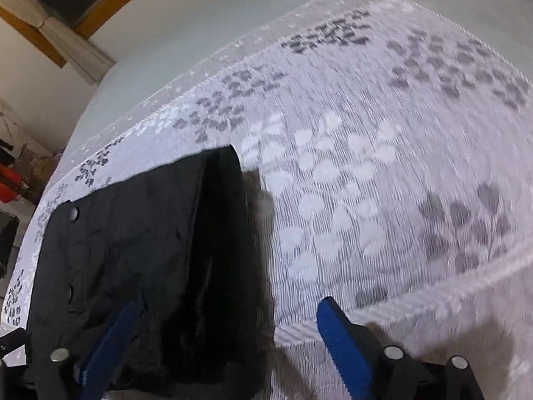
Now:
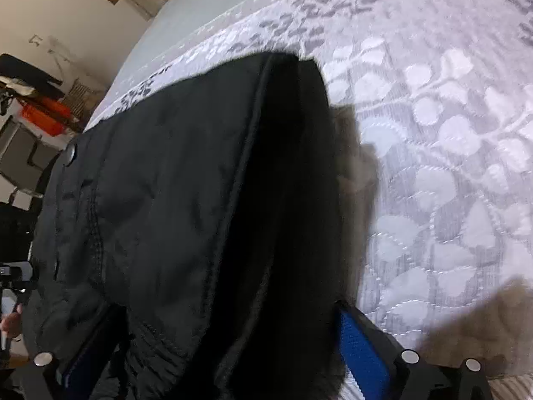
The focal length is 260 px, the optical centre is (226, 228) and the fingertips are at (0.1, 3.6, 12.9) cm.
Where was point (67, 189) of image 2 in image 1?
[76, 238]
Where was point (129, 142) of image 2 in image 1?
[127, 203]
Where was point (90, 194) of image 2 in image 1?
[103, 236]
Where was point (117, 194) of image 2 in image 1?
[122, 235]
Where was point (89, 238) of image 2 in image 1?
[105, 264]
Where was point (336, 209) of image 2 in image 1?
[253, 231]
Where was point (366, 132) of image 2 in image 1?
[269, 182]
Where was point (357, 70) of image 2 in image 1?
[264, 140]
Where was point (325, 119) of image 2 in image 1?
[241, 180]
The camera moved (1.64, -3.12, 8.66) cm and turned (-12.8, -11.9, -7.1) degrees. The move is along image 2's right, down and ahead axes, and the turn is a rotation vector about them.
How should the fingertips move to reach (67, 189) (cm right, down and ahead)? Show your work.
Match in image 1: (76, 238)
Lens distortion: large, but it has little effect on this depth
Corrected for the turn = (76, 238) rotated by (12.8, 11.9, 7.1) degrees = (142, 167)
Disparity in x = 142 - 67 = 75 px
Pixels from centre = 142 - 226 = -84 px
Depth = (focal length * move right - pixels from centre * move ahead) / disparity = (260 * 1.64 - (-84) * 8.66) / 75 = (426.4 - (-727.44)) / 75 = 1153.84 / 75 = 15.4 cm
Right of the camera ≈ -11.0 cm
Down from the camera ≈ -2.6 cm
From the fingertips = (right, down, depth) - fingertips = (-11.0, -2.6, 15.4) - (0.1, 3.6, 12.9) = (-11.1, -6.2, 2.5) cm
Between the fingers? no
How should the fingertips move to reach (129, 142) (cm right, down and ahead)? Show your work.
Match in image 1: (127, 203)
Lens distortion: large, but it has little effect on this depth
Corrected for the turn = (127, 203) rotated by (12.8, 11.9, 7.1) degrees = (189, 136)
Disparity in x = 189 - 129 = 60 px
Pixels from centre = 189 - 226 = -37 px
Depth = (focal length * move right - pixels from centre * move ahead) / disparity = (260 * 1.64 - (-37) * 8.66) / 60 = (426.4 - (-320.42)) / 60 = 746.82 / 60 = 12.4 cm
Right of the camera ≈ -5.0 cm
Down from the camera ≈ -4.5 cm
From the fingertips = (right, down, depth) - fingertips = (-5.0, -4.5, 12.4) - (0.1, 3.6, 12.9) = (-5.1, -8.1, -0.5) cm
Between the fingers? no
